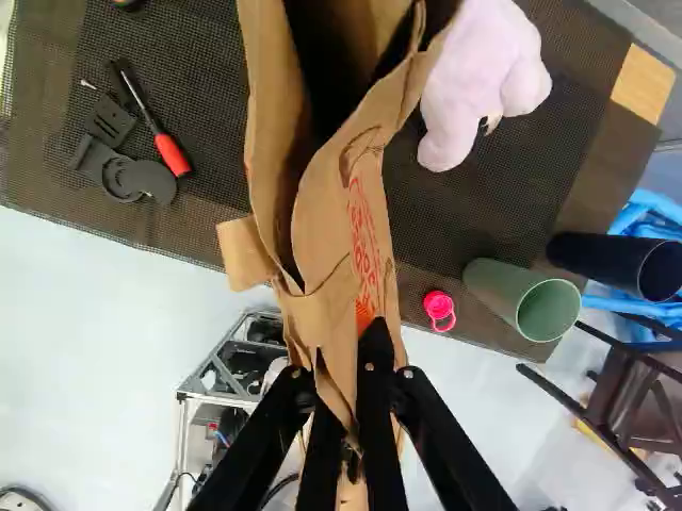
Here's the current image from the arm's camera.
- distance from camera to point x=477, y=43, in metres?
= 0.285
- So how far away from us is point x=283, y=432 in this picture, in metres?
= 0.110
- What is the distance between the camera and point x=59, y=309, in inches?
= 42.6
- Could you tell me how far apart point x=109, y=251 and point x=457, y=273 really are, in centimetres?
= 133.4
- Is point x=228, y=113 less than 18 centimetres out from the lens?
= No
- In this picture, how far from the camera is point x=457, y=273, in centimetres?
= 49.4
